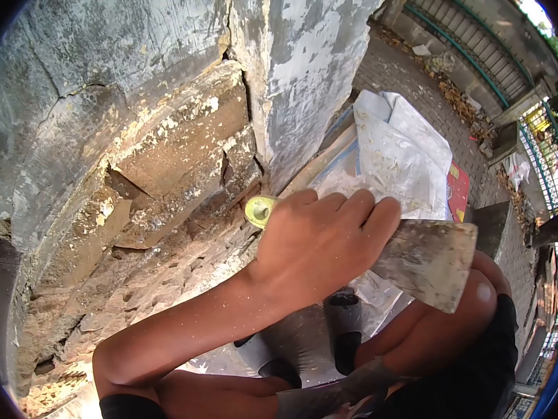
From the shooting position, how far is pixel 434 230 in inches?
5.33

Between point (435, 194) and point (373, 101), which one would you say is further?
point (373, 101)

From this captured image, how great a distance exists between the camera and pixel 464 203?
2.149 feet

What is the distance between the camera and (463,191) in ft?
2.187

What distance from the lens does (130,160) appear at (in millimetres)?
155

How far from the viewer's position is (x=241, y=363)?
50.0 centimetres

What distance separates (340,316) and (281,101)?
20.76 inches

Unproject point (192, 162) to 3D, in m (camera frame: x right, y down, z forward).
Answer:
(-0.100, -0.055, 0.233)

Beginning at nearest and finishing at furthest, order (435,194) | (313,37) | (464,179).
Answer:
(313,37) < (435,194) < (464,179)

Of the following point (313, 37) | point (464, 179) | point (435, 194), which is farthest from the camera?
point (464, 179)

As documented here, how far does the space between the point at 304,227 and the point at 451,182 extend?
34.39 inches

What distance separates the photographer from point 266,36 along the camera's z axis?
0.127 metres

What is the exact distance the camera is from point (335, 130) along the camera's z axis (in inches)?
25.35

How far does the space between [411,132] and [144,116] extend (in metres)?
0.837

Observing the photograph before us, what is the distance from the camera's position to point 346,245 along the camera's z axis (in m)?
0.136

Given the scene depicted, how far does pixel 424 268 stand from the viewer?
0.134m

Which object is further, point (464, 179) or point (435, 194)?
point (464, 179)

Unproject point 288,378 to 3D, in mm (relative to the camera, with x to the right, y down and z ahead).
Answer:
(24, 474, 468)

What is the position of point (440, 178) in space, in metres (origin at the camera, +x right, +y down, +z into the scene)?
(0.596, -0.116, 0.624)

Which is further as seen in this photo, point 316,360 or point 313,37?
point 316,360

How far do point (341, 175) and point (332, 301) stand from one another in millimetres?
355

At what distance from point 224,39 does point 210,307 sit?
240 mm

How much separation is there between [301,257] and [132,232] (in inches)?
9.12
